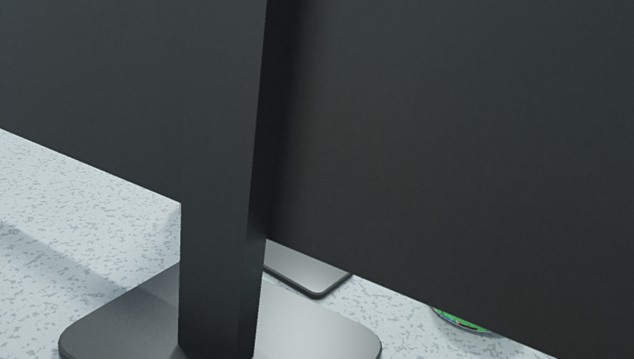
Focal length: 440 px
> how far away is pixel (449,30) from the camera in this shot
approx. 21.5 cm
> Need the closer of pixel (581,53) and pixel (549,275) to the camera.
pixel (581,53)
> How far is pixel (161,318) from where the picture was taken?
approx. 36.9 cm
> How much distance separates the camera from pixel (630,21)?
approx. 18.2 cm
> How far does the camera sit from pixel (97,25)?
approx. 33.0 cm
